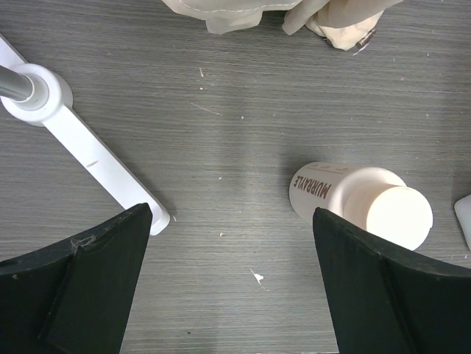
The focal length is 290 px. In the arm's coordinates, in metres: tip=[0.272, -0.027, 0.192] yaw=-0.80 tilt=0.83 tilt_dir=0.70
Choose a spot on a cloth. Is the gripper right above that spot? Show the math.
Cloth: at (344, 21)
Where the gripper would land: (220, 184)
Gap right in the image ≈ 0.091 m
Gap up in the image ≈ 0.135 m
Image right, in the arm's axes = (cos(yaw), sin(yaw)) = (cos(-0.80), sin(-0.80)) = (0.697, -0.717)
Image up, in the arm's axes = (-sin(yaw), cos(yaw)) = (0.717, 0.697)
Move = gap right × image right + gap up × image up = 0.091 × (0.697, -0.717) + 0.135 × (0.717, 0.697) = (0.160, 0.029) m
New position = tip + move = (0.272, -0.027) + (0.160, 0.029) = (0.432, 0.002) m
Length of the move = √(0.160² + 0.029²) = 0.163 m
Lined up (within 0.02 m)? 0.163 ≥ 0.02, so no
